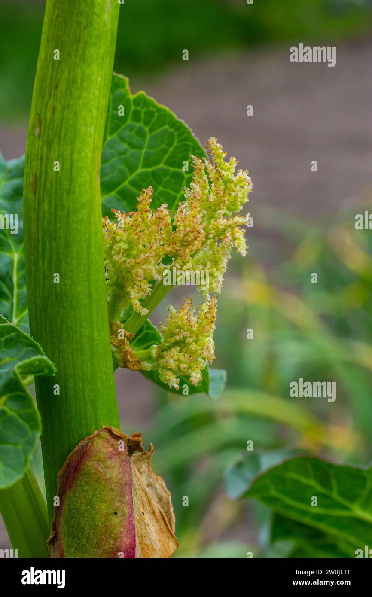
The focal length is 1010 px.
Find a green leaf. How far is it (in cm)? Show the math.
Location: (143, 151)
Opposite edges: (126, 78), (153, 207)
Span in the image = √((153 − 126)² + (207 − 78)²) = 132 px
True span ≈ 6.1 cm
Distance = focal length × true span / span in the image = 1010 × 6.1 / 132 = 46.7 cm
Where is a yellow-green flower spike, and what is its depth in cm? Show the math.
Location: (187, 342)
Opposite edges: (171, 387), (208, 298)
Span in the image = √((208 − 171)² + (387 − 298)²) = 96 px
True span ≈ 3.6 cm
Distance = focal length × true span / span in the image = 1010 × 3.6 / 96 = 37.9 cm
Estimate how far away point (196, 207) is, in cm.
37.1
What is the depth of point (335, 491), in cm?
53.6
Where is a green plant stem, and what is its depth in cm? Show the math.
Location: (148, 305)
Opposite edges: (127, 331), (169, 284)
Span in the image = √((169 − 127)² + (331 − 284)²) = 63 px
True span ≈ 2.4 cm
Distance = focal length × true span / span in the image = 1010 × 2.4 / 63 = 38.5 cm
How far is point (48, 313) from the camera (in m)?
0.364
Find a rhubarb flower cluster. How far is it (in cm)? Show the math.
Location: (186, 255)
Opposite edges: (160, 379), (212, 137)
Span in the image = √((212 − 160)² + (379 − 137)²) = 248 px
True span ≈ 9.3 cm
Distance = focal length × true span / span in the image = 1010 × 9.3 / 248 = 37.9 cm
